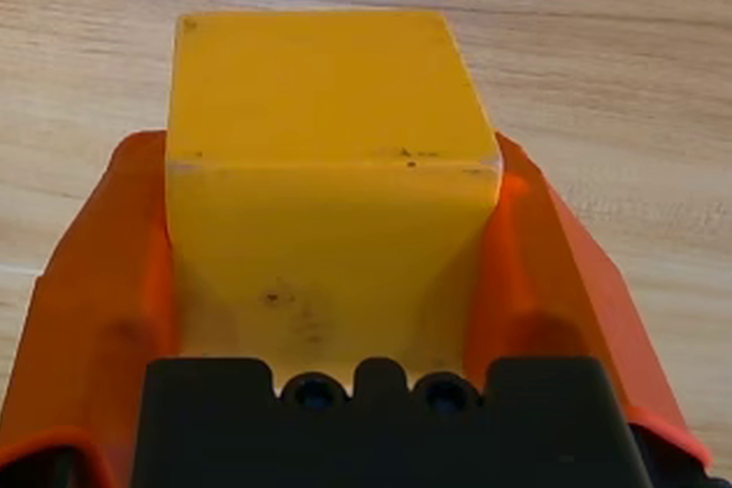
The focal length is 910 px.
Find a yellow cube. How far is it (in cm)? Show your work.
Pixel: (335, 166)
Edges: (168, 196), (496, 196)
Size in the image = 496 - 168 = 328 px
True size ≈ 4.2 cm
Depth = focal length * true size / size in the image = 910 * 4.2 / 328 = 11.7 cm
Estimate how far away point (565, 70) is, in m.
0.23
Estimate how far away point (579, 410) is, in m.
0.08
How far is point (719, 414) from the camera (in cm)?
28.5
